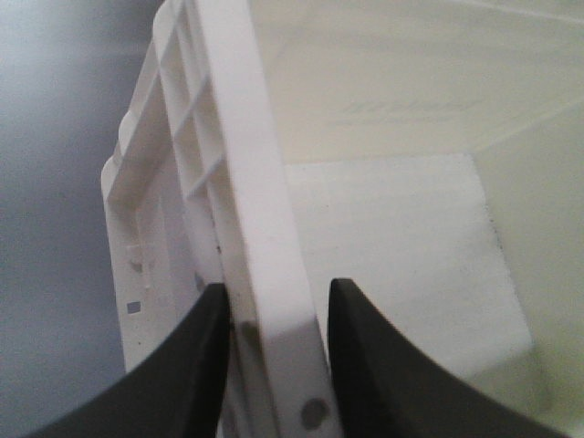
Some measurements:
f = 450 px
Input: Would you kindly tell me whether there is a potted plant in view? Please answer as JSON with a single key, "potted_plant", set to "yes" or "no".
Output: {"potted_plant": "no"}
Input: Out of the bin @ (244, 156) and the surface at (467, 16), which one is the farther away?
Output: The surface at (467, 16).
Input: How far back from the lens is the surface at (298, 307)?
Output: 0.099 metres.
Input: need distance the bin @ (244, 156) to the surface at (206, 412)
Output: 0.055 metres.
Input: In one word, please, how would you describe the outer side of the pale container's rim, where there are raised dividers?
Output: Ribbed
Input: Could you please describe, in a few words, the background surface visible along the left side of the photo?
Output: A plain, blurry grey surface
